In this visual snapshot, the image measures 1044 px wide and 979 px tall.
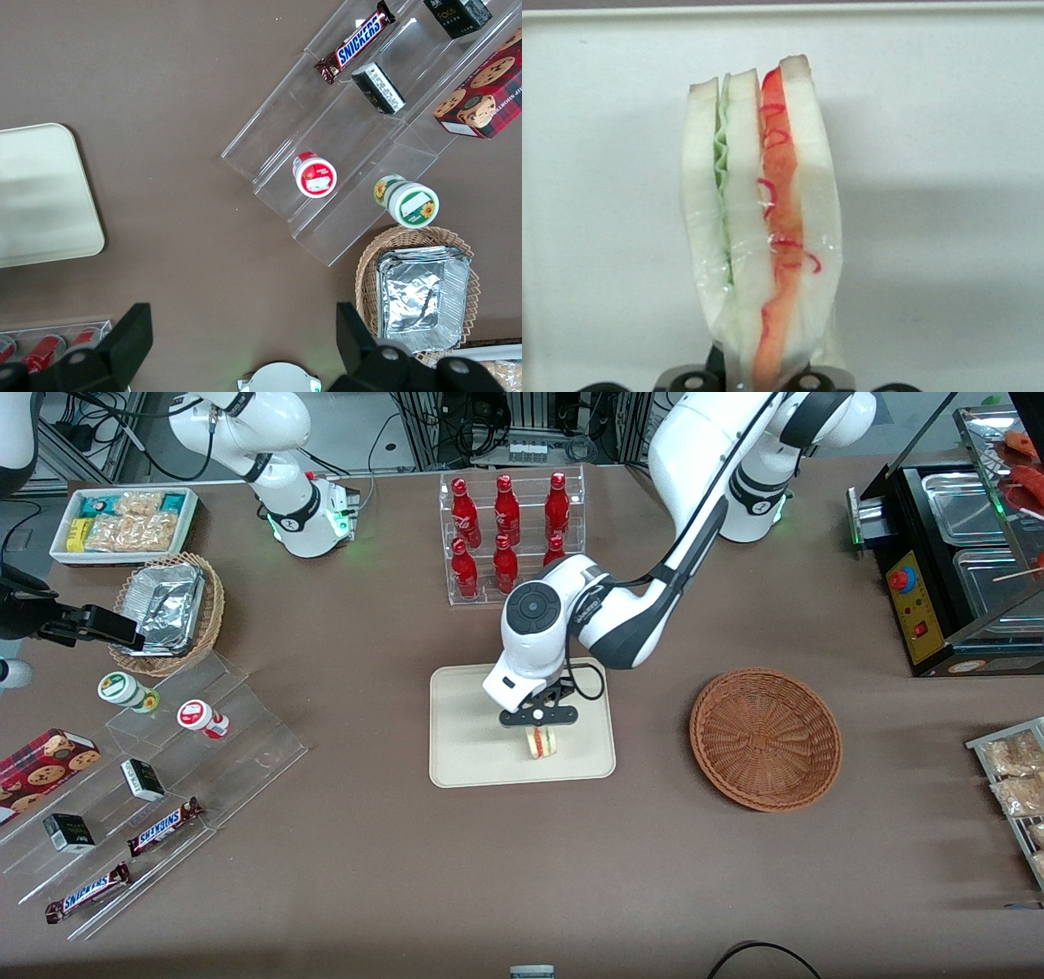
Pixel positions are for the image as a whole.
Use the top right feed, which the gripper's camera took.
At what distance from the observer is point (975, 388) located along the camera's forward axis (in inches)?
11.46

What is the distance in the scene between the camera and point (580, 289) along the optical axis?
0.950ft

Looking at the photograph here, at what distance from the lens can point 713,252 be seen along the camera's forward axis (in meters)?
0.139

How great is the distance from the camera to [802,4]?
255 millimetres

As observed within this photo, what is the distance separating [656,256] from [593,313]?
5.1cm

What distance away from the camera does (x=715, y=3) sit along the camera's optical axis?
259mm

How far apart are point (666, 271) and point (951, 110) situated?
0.596ft

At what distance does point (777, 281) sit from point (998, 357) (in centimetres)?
21.3

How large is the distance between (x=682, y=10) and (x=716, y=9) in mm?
18

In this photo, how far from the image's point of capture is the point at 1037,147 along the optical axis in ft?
0.864

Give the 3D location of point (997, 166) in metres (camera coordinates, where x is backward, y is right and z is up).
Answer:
(-0.266, 0.118, 0.016)

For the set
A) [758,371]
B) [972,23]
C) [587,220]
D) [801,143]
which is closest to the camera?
[758,371]

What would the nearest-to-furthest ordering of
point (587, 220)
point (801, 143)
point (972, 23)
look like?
point (801, 143), point (972, 23), point (587, 220)

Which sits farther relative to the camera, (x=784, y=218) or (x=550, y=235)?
(x=550, y=235)

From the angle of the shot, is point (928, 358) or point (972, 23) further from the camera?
point (928, 358)

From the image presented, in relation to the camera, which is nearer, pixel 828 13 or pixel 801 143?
pixel 801 143

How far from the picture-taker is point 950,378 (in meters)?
0.291

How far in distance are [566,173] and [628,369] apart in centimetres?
12.0

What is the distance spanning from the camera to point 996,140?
26.4 cm

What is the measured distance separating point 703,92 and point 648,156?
0.407 ft

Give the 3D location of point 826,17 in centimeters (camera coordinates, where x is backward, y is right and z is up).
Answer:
(-25.5, 2.3, 9.3)

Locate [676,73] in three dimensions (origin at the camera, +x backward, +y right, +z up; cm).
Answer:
(-26.4, -5.6, 6.5)

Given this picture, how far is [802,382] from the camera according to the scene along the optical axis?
118 mm
